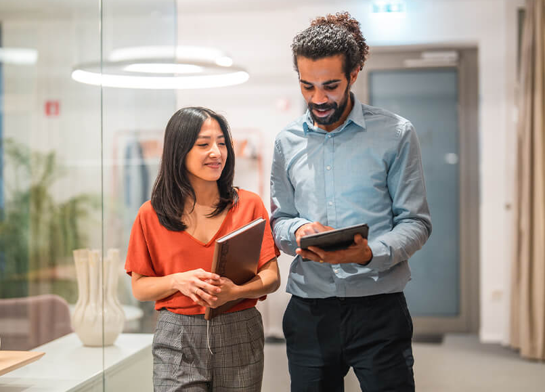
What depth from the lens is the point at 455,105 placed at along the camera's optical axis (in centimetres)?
476

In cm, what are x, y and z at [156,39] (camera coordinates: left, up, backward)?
(60, 82, -291)

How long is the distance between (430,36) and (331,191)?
3.57 meters

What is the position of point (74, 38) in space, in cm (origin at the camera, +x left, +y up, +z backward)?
(79, 62, -222)

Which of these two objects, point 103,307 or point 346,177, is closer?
point 346,177

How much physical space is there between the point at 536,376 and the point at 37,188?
3.25m

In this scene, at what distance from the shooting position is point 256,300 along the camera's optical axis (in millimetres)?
1640

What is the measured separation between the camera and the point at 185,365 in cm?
148

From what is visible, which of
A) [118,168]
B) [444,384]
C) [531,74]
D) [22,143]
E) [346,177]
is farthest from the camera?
[531,74]

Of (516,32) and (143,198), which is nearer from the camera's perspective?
(143,198)

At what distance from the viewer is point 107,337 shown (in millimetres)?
2314

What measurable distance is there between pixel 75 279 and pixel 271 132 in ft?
9.41

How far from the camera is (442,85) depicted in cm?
479

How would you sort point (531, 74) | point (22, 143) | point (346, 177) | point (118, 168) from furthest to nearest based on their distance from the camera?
point (531, 74)
point (118, 168)
point (22, 143)
point (346, 177)

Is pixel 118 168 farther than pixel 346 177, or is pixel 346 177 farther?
pixel 118 168

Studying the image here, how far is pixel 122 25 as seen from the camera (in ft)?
8.48

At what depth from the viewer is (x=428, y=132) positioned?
15.8 feet

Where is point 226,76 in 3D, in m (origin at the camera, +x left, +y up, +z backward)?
(0.40, 1.03, -4.82)

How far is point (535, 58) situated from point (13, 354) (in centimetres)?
395

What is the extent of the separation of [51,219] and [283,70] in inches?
118

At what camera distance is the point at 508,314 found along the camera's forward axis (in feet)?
14.5

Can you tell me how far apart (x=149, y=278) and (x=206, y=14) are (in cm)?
392

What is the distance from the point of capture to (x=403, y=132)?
1.49 m
